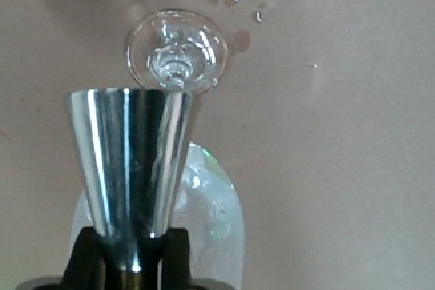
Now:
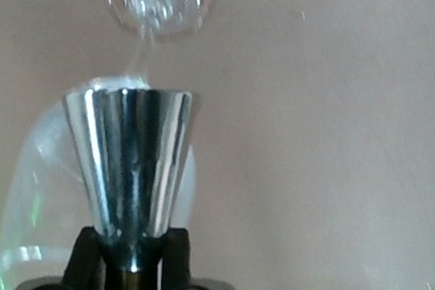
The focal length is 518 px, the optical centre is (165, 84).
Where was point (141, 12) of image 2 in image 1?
[163, 74]
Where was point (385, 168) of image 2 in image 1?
[405, 208]
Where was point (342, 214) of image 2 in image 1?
[368, 261]
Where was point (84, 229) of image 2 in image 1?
on the gripper
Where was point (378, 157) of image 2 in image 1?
[398, 198]
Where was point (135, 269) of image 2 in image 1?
moved
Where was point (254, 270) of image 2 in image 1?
out of view
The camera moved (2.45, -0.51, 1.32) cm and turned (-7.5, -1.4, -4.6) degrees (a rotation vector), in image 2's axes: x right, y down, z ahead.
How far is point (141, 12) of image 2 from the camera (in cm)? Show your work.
Match in image 1: (163, 74)
Lens distortion: small
Corrected for the turn = (163, 74) rotated by (7.5, 1.4, 4.6) degrees = (179, 6)
Disparity in x = 179 - 141 = 38 px
Pixels from centre = 179 - 165 = 14 px
Depth = (focal length * move right - pixels from centre * move ahead) / disparity = (518 * 2.45 - 14 * 1.32) / 38 = (1269.1 - 18.48) / 38 = 1250.62 / 38 = 32.9 cm
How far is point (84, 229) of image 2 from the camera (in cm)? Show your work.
Match in image 1: it moves with the camera, so can't triangulate
Estimated depth ≈ 16.3 cm
